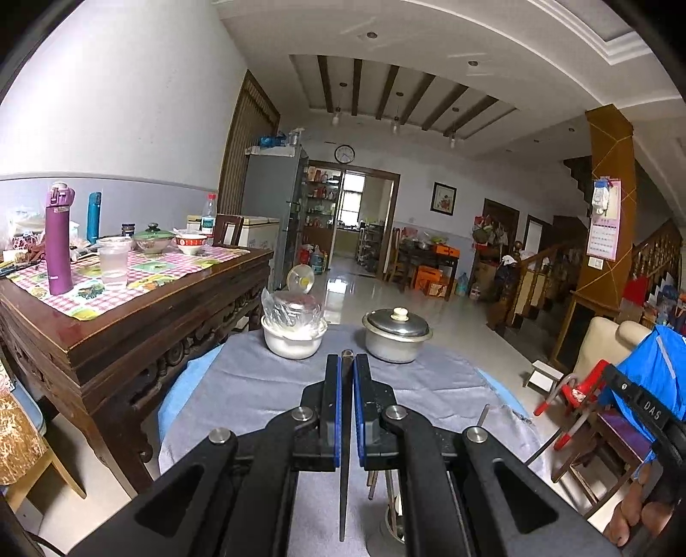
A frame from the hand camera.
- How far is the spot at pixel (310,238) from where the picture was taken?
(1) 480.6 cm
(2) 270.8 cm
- (1)
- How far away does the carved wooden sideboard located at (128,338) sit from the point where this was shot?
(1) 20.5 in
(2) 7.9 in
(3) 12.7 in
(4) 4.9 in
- (3)
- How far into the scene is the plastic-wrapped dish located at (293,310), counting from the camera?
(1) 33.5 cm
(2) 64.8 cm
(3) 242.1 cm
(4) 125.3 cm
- (2)
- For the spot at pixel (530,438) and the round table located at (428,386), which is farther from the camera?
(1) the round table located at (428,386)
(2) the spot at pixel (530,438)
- (1)
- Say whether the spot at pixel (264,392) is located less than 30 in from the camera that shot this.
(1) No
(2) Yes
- (2)
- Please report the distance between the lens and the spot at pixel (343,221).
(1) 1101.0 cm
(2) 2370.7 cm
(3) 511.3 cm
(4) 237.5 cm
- (3)
